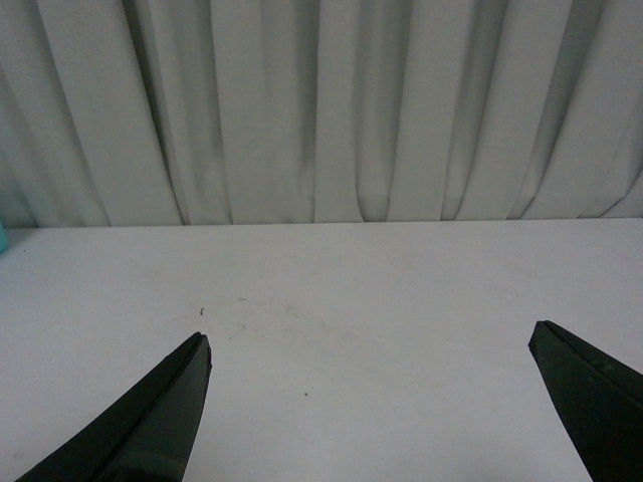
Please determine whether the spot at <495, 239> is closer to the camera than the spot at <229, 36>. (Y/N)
N
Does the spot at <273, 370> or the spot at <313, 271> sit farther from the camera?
the spot at <313, 271>
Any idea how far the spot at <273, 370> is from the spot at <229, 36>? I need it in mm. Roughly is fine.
411 mm
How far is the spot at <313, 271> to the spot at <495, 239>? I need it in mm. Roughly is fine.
319 mm
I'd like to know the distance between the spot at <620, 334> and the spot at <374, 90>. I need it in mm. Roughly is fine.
439 mm
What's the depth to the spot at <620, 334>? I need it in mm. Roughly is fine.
469 mm
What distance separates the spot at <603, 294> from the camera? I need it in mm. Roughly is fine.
538 mm
